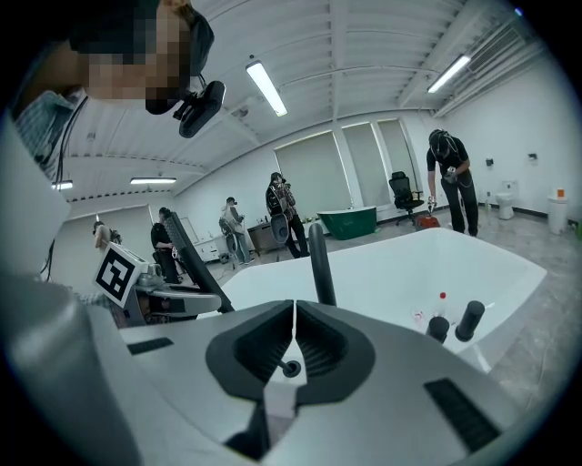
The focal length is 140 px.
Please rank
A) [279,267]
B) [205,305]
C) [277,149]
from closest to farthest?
[205,305], [279,267], [277,149]

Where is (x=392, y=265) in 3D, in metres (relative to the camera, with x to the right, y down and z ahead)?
(0.632, 0.213, 0.756)

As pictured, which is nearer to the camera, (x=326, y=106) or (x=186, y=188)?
(x=326, y=106)

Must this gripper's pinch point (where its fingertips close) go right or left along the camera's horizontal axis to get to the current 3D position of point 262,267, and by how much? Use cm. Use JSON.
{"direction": "left", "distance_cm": 23.0}

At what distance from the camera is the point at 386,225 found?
109.30 inches

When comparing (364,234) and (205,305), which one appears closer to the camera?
(205,305)

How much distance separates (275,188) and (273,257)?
1.597 metres

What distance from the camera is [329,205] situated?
331.7 cm

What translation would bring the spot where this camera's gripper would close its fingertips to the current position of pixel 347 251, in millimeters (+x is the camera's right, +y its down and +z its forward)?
(355, 72, 737)

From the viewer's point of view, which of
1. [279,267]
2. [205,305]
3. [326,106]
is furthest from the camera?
[326,106]

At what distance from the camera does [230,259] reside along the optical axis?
3695mm

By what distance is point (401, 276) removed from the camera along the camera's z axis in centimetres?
73.5

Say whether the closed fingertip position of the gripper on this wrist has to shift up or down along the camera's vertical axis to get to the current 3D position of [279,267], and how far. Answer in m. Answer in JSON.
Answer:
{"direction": "down", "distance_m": 0.194}

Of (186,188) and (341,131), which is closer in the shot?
(341,131)

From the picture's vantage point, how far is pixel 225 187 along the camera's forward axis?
3.575 meters

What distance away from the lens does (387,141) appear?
2567mm

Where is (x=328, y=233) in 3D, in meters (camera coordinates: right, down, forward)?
(0.865, 0.031, 3.332)

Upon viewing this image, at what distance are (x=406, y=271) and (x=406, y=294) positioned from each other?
15.9 cm

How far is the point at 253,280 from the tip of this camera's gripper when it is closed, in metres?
0.971

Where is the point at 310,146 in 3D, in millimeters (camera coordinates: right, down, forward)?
(412, -2138, 3055)

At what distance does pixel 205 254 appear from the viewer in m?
3.697

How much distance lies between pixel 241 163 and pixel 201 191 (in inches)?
64.95

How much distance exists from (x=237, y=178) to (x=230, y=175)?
0.881 ft

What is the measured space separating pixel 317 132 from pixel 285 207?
2327 mm

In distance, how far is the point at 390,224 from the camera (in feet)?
9.034

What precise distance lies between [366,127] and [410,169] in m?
1.509

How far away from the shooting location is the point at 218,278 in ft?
8.231
